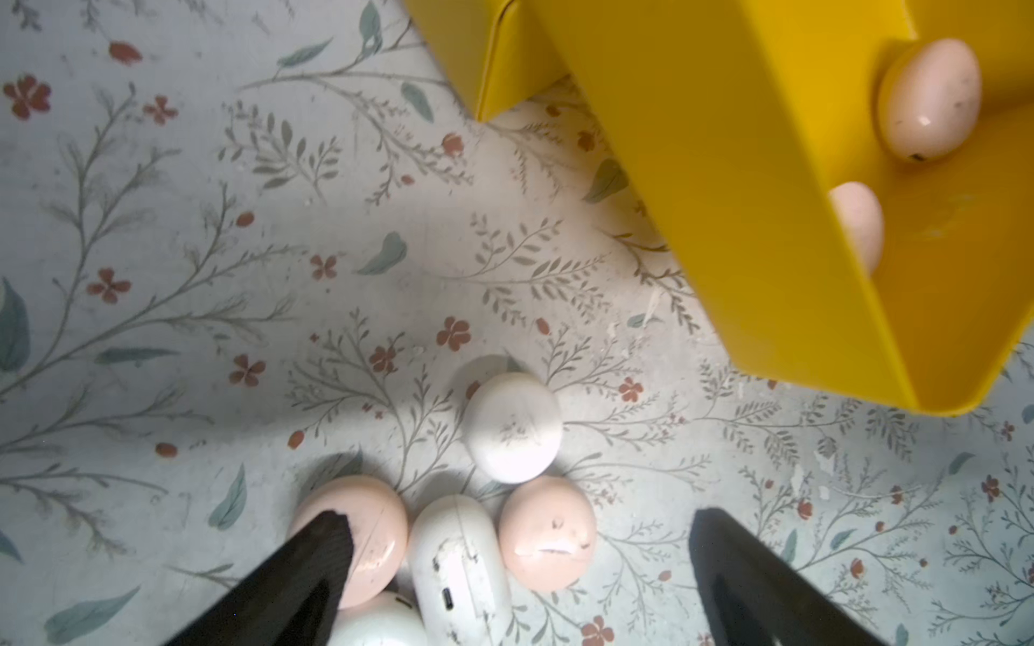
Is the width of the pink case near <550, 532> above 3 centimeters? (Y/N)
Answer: Y
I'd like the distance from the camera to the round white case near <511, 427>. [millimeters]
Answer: ~167 millimeters
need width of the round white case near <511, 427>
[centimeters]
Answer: ~4.8 centimeters
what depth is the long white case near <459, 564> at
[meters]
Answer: ~0.156 meters
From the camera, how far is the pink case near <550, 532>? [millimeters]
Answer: ~169 millimeters
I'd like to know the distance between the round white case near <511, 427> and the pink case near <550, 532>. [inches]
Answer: ~1.9 inches
